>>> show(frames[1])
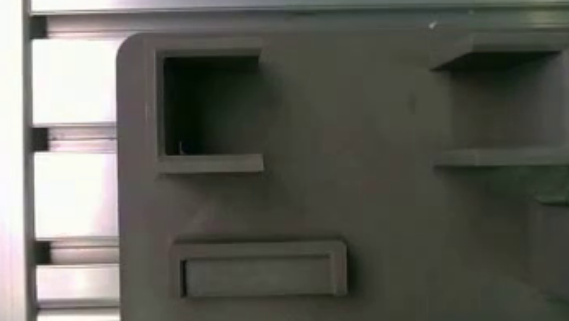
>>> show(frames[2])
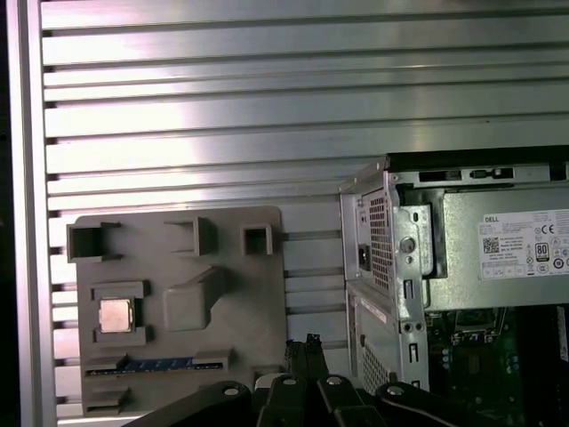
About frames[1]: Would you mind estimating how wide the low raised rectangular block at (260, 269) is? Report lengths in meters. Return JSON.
{"result_m": 0.018}

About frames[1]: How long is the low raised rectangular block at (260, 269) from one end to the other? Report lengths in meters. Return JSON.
{"result_m": 0.055}

